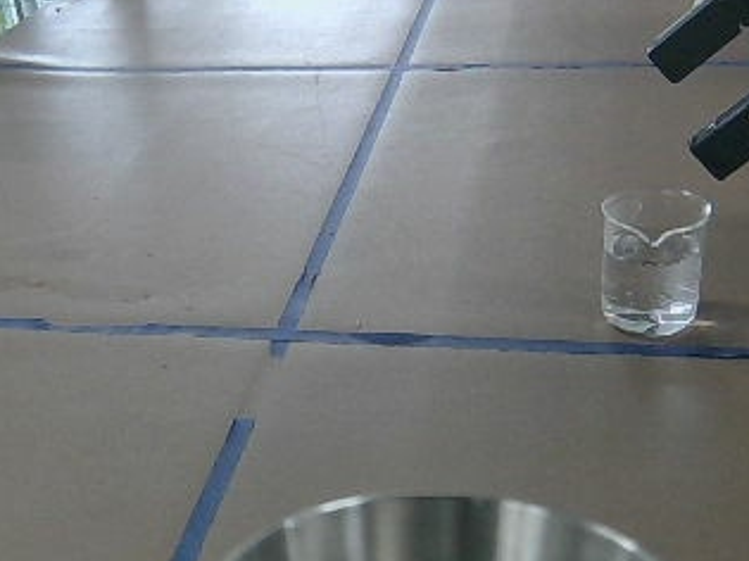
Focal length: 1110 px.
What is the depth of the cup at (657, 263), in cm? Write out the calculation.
True size ≈ 4.5 cm
Edges: (602, 263), (700, 263)
Size in the image = 700 − 602 = 98 px
Distance from the camera = focal length × true size ÷ size in the image = 1110 × 4.5 ÷ 98 = 51.0 cm
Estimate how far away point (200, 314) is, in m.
0.589
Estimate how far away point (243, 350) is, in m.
0.556
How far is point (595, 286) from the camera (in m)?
0.584
